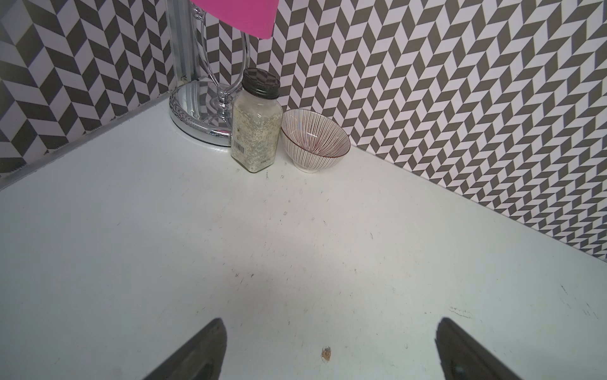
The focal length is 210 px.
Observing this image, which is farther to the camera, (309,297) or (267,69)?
(267,69)

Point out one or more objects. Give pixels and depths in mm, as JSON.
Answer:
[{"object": "wall", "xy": [460, 82], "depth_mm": 393}]

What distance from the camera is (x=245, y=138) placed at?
0.27 metres

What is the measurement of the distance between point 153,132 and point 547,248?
2.721ft

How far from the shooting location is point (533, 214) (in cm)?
56.3

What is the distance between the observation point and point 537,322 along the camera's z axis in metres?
0.34

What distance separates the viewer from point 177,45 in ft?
1.30

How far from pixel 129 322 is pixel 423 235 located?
385 mm

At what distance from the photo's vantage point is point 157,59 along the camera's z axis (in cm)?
37.9

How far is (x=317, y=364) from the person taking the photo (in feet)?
0.65

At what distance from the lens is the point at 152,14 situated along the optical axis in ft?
1.12

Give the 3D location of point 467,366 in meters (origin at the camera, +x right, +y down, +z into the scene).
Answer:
(0.045, 0.048, 0.069)

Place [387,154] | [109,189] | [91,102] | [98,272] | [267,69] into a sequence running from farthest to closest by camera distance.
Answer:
[387,154] > [267,69] > [91,102] > [109,189] > [98,272]

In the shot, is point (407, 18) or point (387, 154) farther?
point (387, 154)

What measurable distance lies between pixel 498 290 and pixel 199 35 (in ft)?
2.24

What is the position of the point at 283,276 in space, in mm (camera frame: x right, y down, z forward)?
(-49, 71, 236)

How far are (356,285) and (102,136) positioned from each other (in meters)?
0.35

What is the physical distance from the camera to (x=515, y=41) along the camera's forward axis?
0.35 meters
